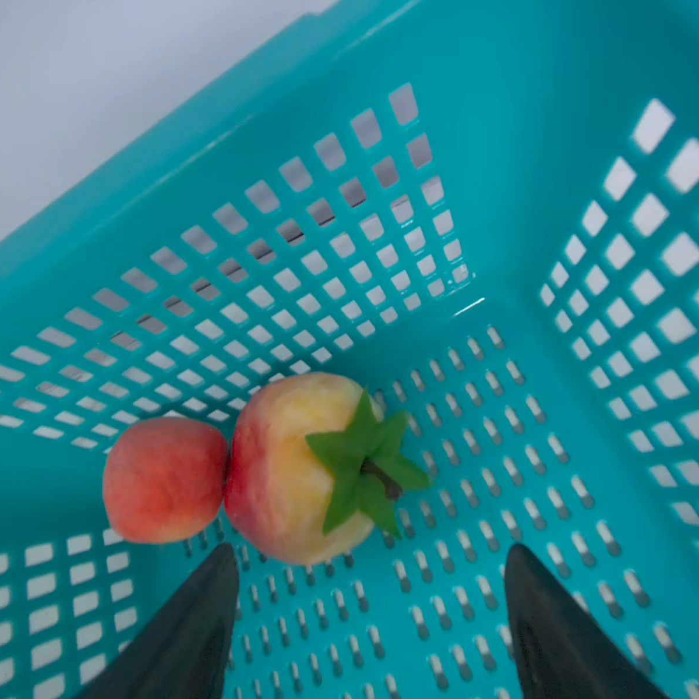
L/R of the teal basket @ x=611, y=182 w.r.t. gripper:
right
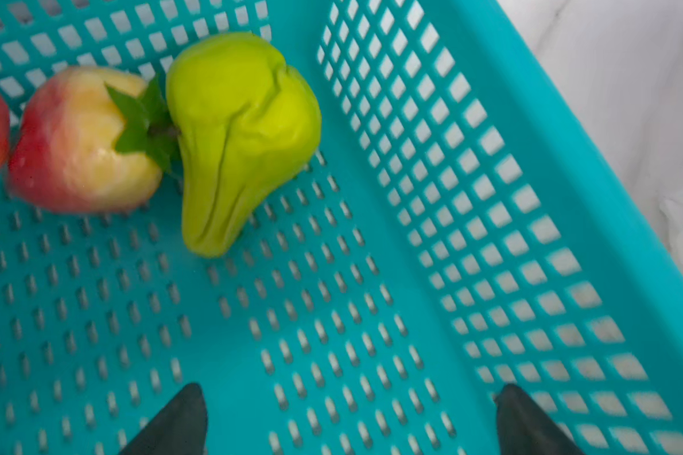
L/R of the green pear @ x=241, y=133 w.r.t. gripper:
left
